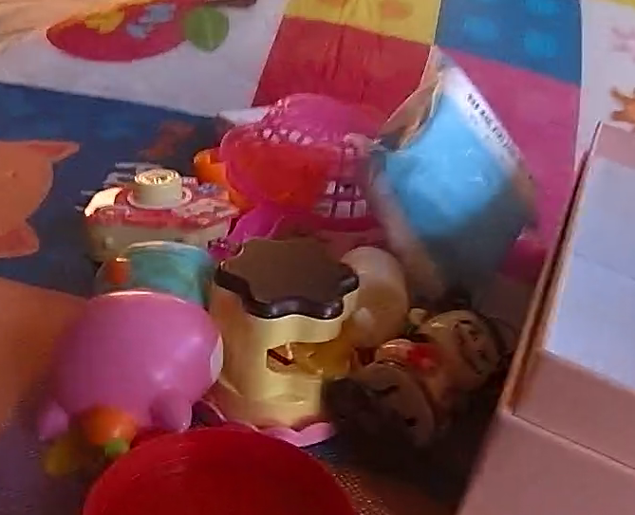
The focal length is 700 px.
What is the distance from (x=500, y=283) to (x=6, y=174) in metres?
0.235

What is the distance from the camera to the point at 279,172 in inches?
11.62

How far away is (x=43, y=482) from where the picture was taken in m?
0.173

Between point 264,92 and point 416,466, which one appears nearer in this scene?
point 416,466

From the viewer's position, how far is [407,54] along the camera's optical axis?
0.446m

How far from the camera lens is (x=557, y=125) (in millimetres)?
429

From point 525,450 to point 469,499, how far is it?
0.022m

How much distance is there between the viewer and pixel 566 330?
268 millimetres

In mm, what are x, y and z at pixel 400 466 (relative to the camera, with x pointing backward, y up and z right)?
(-198, -59, 25)

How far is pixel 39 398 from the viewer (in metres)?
0.200

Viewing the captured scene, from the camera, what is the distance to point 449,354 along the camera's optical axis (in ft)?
0.677

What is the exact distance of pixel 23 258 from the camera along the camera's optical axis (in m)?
0.265

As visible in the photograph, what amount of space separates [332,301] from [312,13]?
0.322 meters

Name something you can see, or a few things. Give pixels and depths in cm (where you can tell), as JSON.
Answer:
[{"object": "pink mesh basket", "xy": [304, 149]}, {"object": "blue-labelled packet", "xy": [456, 187], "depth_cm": 24.7}, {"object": "pink pig toy", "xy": [142, 362], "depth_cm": 17.7}, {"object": "dark flower-shaped cap", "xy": [286, 276], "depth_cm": 19.6}]

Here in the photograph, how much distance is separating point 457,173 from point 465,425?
90 millimetres

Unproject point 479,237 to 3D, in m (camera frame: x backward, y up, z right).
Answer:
(-0.247, 0.008, 0.057)

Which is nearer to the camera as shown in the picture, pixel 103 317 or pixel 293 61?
pixel 103 317

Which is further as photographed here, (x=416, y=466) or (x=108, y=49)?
(x=108, y=49)
